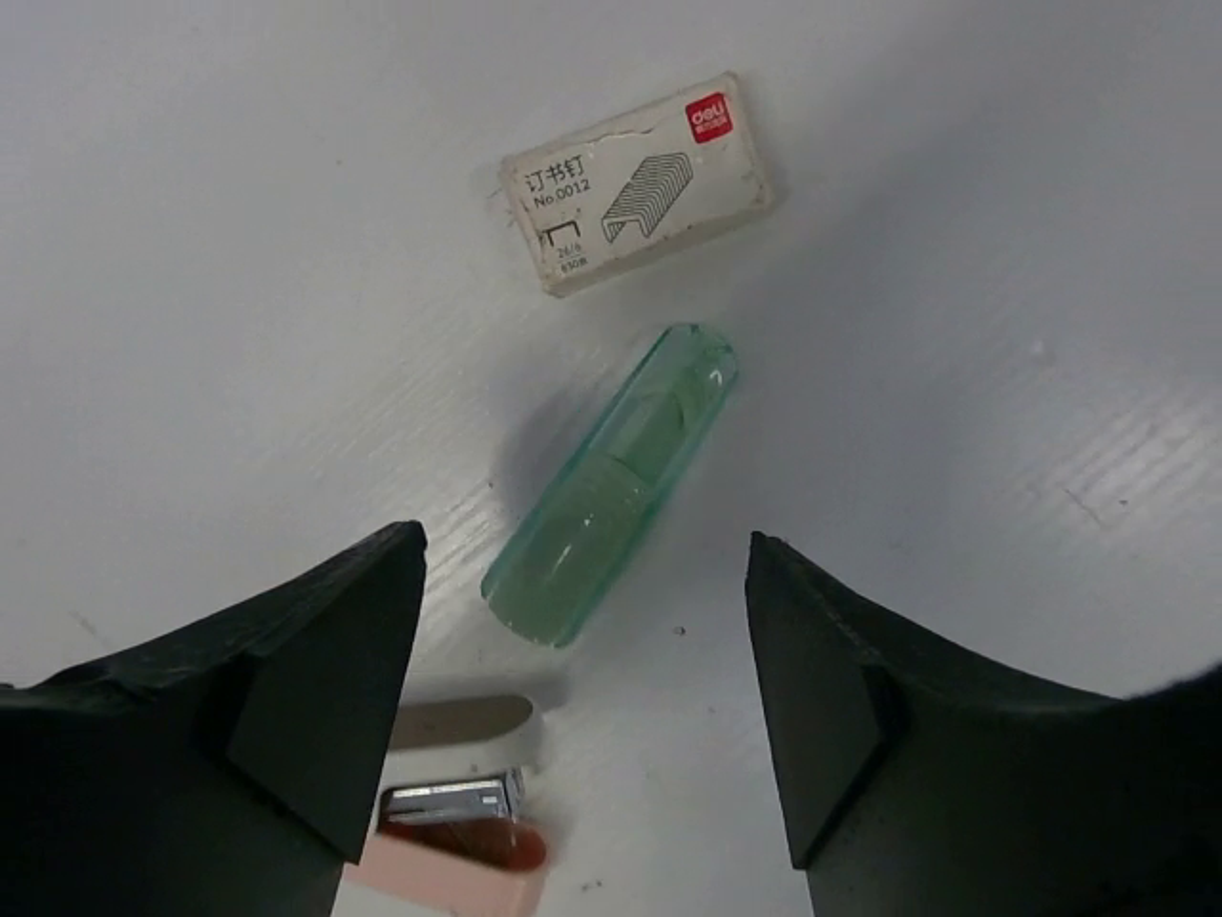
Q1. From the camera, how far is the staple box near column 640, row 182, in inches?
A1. Roughly 6.3 in from the viewpoint.

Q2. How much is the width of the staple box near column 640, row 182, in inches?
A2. 1.2 in

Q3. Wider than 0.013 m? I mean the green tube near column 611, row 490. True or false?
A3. true

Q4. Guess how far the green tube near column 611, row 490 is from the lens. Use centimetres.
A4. It's roughly 17.4 cm from the lens.

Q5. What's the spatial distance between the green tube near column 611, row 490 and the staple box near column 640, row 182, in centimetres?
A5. 6.8 cm or so.

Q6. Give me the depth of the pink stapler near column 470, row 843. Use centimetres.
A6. 18.4 cm from the camera.

